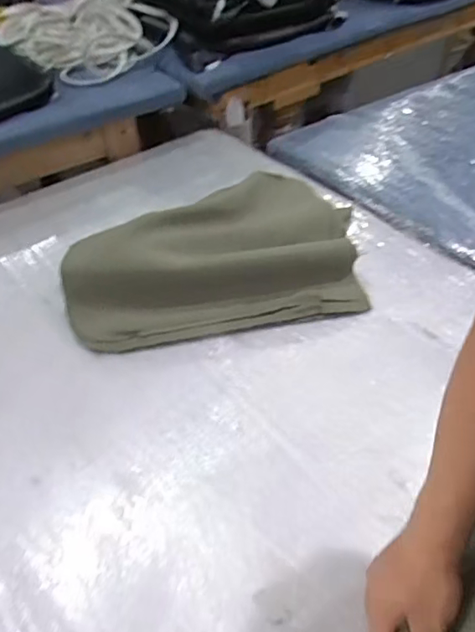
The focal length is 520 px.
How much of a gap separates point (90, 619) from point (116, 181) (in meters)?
0.867

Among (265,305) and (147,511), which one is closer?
(147,511)

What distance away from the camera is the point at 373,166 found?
1.135 metres

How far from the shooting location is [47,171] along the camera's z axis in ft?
4.053

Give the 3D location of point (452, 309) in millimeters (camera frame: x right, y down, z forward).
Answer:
(337, -10, 825)

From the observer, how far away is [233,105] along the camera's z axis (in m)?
1.341

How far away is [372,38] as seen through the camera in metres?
1.457

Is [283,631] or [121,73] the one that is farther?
[121,73]

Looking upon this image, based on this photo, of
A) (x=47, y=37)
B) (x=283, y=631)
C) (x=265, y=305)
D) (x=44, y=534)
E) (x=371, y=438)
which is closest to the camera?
(x=283, y=631)

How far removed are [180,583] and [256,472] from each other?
0.511ft

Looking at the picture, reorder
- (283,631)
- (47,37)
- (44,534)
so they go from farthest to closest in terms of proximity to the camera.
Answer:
(47,37)
(44,534)
(283,631)

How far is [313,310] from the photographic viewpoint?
822 millimetres

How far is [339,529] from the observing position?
1.938ft

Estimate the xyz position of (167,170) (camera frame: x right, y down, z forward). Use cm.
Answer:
(-16.0, -33.1, 118.1)

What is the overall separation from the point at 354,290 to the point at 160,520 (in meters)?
0.471

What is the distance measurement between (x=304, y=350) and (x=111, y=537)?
0.375 m

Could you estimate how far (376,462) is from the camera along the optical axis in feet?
2.128

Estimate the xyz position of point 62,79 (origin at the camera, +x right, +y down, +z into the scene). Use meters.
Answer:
(-0.404, -0.546, 1.193)

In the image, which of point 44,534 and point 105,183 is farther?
point 105,183

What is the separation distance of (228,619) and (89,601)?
147 mm

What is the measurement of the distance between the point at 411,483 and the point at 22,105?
1.070 metres

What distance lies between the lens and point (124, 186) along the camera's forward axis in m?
1.130

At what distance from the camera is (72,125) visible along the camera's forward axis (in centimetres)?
115.8
